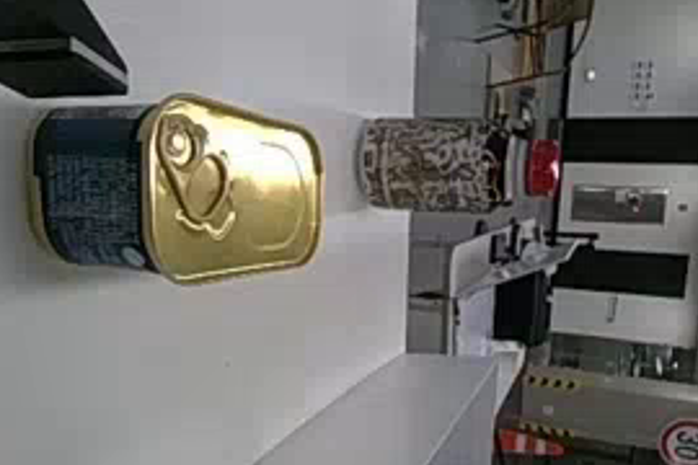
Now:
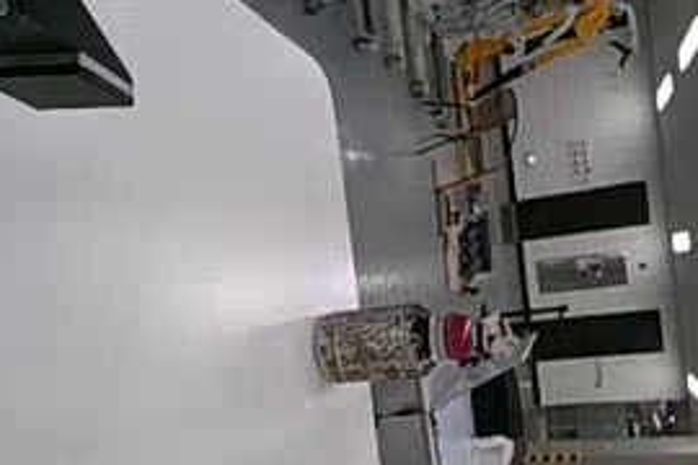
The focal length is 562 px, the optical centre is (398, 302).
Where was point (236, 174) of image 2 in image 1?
out of view
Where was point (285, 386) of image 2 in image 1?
hidden
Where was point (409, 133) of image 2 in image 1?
[472, 17]
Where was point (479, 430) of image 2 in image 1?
[497, 331]
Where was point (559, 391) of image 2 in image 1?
[569, 319]
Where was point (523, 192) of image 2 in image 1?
[575, 109]
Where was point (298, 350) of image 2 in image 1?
[337, 148]
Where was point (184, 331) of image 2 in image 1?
[190, 43]
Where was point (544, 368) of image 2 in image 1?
[559, 294]
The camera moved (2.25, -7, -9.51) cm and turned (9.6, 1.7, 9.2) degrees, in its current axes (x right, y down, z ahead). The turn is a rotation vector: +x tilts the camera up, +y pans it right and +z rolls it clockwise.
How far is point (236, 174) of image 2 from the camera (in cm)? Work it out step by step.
In image 1: out of view, so can't triangulate
Depth: about 40.7 cm
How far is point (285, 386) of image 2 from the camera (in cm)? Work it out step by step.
In image 1: hidden, so can't triangulate
Depth: about 44.1 cm
